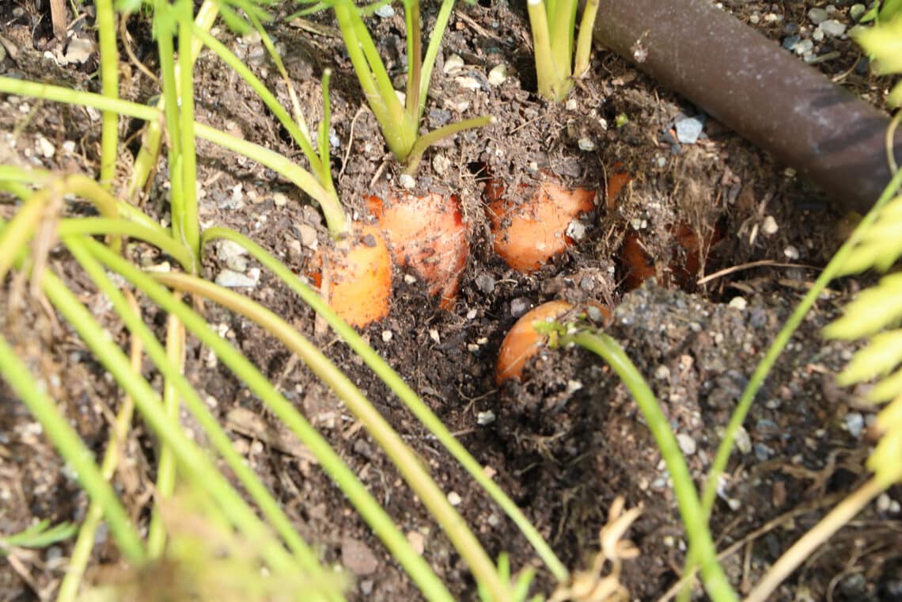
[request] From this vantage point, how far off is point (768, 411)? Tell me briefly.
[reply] The depth is 306 mm.
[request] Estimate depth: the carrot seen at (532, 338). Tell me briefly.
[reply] It's 337 mm away.
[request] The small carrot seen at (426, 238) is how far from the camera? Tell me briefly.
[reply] That's 366 mm.
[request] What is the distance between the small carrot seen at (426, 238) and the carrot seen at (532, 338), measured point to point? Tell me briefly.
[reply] About 51 mm.
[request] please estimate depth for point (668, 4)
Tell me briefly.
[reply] Close to 346 mm.
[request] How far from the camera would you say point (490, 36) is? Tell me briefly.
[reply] Around 375 mm.
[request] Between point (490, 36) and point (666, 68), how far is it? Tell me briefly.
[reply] approx 60 mm
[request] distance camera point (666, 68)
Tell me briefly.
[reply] About 345 mm from the camera.
